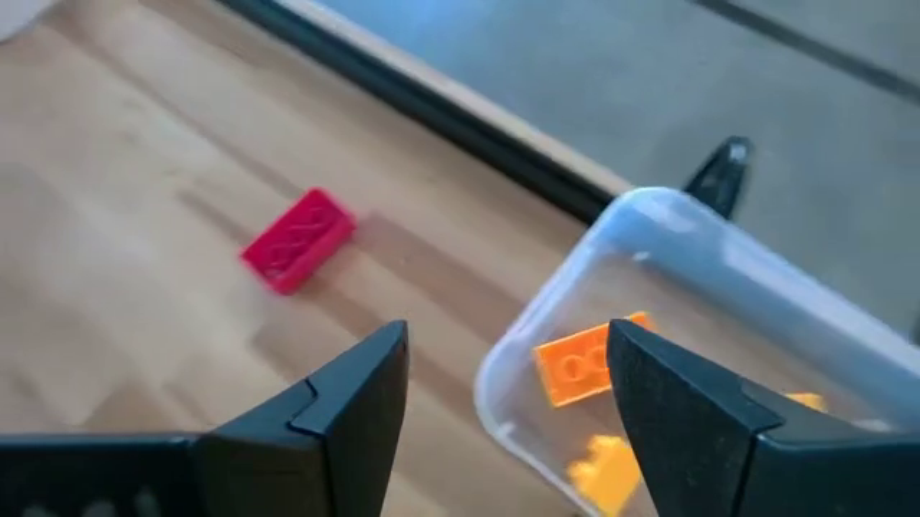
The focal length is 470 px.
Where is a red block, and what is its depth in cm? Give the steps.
Position in the image: (285, 253)
Opposite edges: (262, 277), (335, 204)
Apparent size = √((335 - 262)² + (277 - 204)²) = 103 px
Real size ≈ 6.3 cm
Distance = focal length · real size / apparent size = 470 · 6.3 / 103 = 28.7 cm
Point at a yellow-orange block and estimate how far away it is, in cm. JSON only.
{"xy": [605, 476], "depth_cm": 22.0}
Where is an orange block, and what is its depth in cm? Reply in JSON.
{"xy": [569, 358], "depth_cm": 24.7}
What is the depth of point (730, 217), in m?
0.27
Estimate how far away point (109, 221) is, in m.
0.32
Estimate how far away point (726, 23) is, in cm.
142.3
